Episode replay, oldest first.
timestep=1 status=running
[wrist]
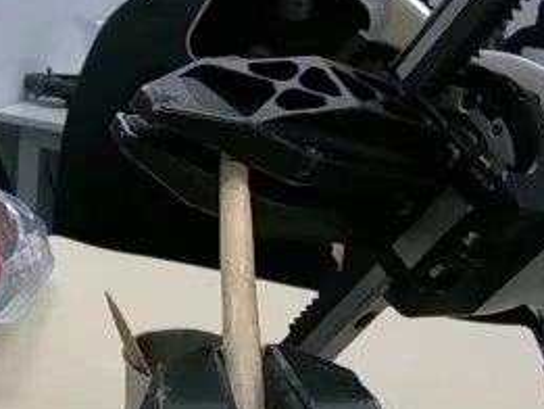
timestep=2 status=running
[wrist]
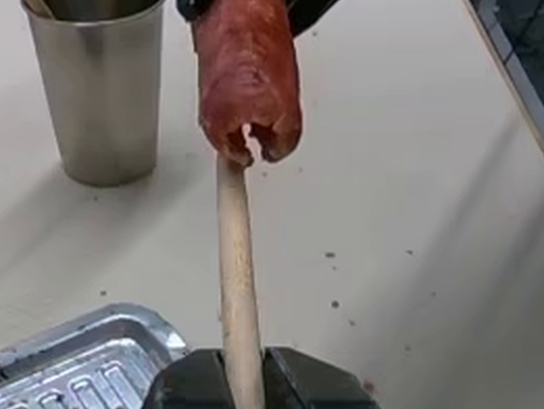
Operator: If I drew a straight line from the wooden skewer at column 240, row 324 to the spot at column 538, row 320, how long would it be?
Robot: A string stretched from the wooden skewer at column 240, row 324 to the spot at column 538, row 320 would measure 26.1 centimeters.
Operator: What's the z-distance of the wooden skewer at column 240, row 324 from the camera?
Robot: The depth of the wooden skewer at column 240, row 324 is 10.0 centimeters.
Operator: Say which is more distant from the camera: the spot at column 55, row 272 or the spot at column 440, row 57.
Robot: Between the spot at column 55, row 272 and the spot at column 440, row 57, the greater distance from the camera belongs to the spot at column 440, row 57.
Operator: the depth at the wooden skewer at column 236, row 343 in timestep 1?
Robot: The camera is separated from the wooden skewer at column 236, row 343 in timestep 1 by 9.7 centimeters.
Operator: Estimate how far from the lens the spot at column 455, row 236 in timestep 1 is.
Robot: Seen from the camera, the spot at column 455, row 236 in timestep 1 lies at a depth of 19.4 centimeters.
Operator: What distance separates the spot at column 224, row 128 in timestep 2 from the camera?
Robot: The z-distance from the camera to the spot at column 224, row 128 in timestep 2 is 14.2 centimeters.
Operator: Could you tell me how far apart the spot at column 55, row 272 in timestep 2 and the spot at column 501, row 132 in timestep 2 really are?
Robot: The spot at column 55, row 272 in timestep 2 and the spot at column 501, row 132 in timestep 2 sit about 24.5 centimeters from each other.
